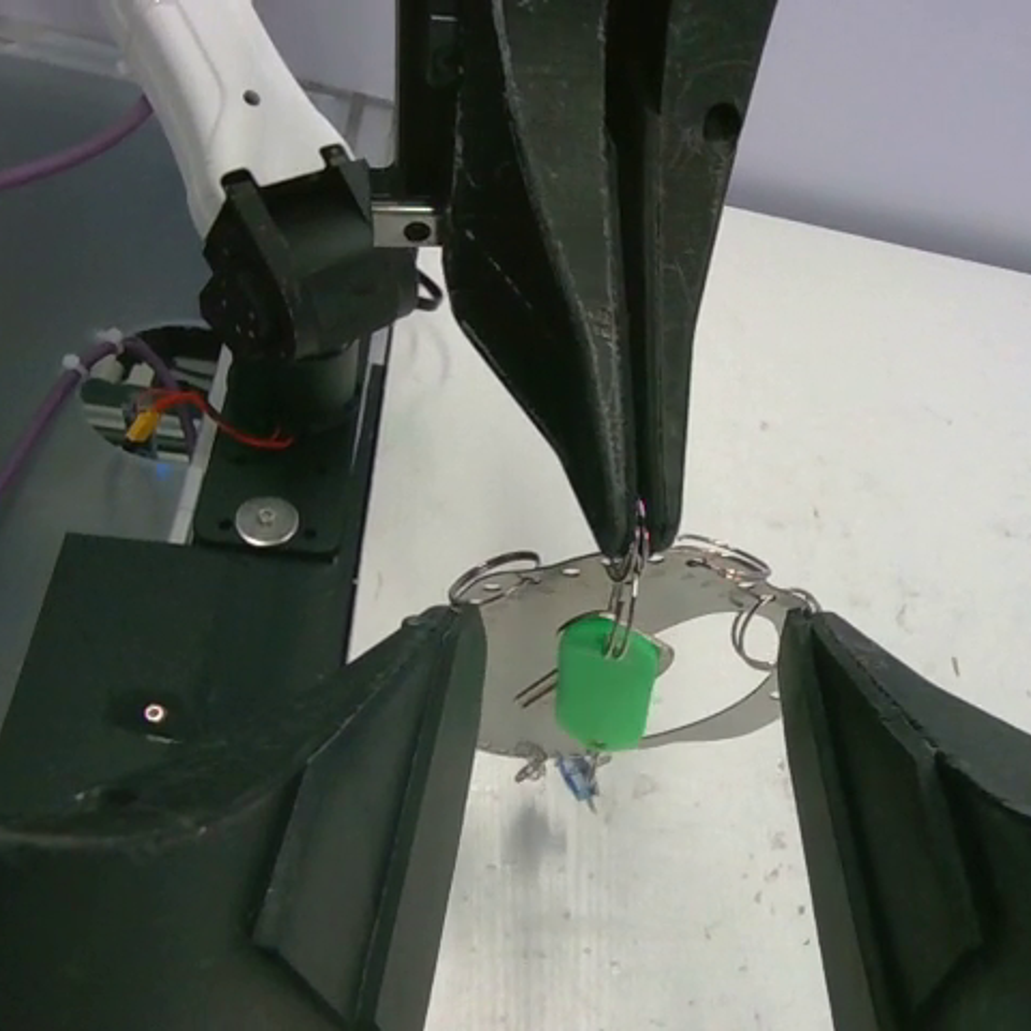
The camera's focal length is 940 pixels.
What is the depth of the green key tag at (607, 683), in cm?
18.2
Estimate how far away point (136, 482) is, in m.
0.46
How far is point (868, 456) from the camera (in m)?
0.63
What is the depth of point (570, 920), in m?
0.41
